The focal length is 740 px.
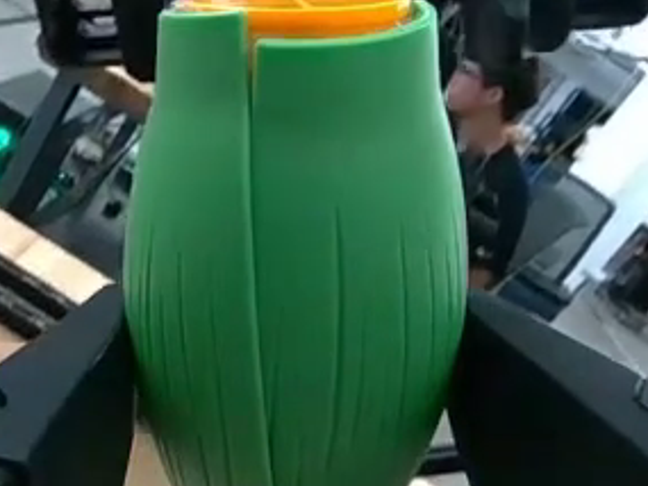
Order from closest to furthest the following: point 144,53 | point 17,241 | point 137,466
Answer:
1. point 144,53
2. point 137,466
3. point 17,241

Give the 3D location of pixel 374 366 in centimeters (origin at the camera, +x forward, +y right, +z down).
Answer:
(8.5, 0.5, 1.4)

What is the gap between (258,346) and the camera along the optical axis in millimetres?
82

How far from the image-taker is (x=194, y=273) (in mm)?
81

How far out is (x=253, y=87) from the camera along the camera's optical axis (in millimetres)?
74

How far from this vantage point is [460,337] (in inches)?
3.80

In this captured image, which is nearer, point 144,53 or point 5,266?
point 144,53

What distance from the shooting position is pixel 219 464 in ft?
0.291

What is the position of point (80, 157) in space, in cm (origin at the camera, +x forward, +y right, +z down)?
(240.8, -82.5, -28.8)

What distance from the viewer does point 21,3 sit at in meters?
4.519

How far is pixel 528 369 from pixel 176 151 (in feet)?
0.149

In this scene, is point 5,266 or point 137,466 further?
point 5,266

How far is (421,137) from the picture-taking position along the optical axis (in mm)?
83

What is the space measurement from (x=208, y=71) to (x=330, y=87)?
0.013 m

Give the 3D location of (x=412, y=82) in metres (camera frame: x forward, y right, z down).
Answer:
(0.080, 0.009, -0.017)

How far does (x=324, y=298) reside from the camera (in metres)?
0.081

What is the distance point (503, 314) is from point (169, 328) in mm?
42

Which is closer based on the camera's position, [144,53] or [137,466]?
[144,53]

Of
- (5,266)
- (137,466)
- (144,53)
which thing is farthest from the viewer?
(5,266)

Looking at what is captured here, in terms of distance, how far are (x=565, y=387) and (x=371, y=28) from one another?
42 millimetres

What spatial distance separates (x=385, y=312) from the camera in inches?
3.30

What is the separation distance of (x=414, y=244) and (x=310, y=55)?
2.4 cm

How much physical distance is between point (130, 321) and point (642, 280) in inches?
223.37
